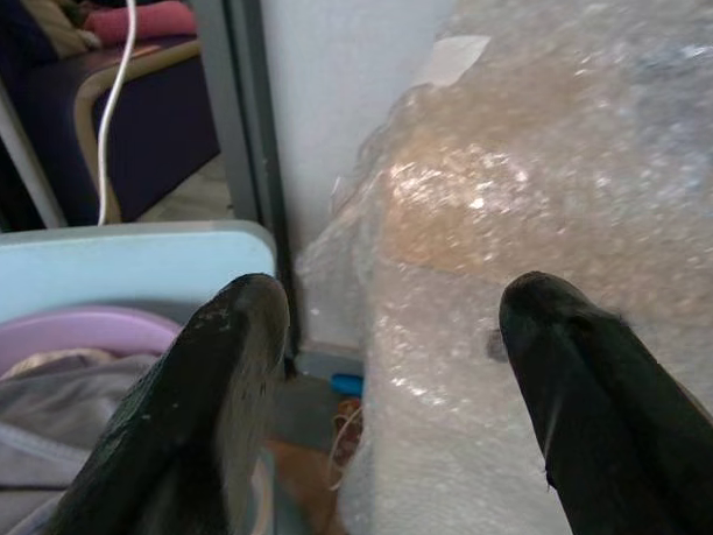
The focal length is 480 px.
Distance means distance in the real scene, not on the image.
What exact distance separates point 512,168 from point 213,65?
2.130ft

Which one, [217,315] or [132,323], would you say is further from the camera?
[132,323]

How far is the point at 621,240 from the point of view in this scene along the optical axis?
16.5 centimetres

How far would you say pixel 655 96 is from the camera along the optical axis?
0.529ft

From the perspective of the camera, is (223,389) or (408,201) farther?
(408,201)

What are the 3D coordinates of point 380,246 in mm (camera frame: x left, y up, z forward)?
(-10, 9, 207)

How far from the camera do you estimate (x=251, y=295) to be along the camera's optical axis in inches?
3.55

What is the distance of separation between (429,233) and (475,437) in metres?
0.109

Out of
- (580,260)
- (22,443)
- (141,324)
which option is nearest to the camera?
(580,260)

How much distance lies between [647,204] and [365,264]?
0.377ft

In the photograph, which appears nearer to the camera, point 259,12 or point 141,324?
point 141,324

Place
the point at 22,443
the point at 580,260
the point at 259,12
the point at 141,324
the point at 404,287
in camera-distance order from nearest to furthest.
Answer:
the point at 580,260 → the point at 404,287 → the point at 22,443 → the point at 141,324 → the point at 259,12

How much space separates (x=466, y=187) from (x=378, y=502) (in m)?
0.240

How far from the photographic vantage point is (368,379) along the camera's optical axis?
0.828 feet

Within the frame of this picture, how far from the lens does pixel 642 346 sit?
0.071m

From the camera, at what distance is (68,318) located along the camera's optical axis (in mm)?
455

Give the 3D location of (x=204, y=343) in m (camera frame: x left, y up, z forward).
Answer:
(0.023, -0.011, 0.070)

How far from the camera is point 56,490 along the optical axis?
0.304 meters

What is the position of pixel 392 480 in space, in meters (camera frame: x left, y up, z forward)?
(-0.022, -0.133, 0.294)

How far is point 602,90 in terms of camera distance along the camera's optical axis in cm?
16.9

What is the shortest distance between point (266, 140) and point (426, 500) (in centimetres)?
64.4

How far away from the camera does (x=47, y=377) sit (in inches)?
15.49

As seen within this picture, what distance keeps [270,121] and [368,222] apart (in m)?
0.635
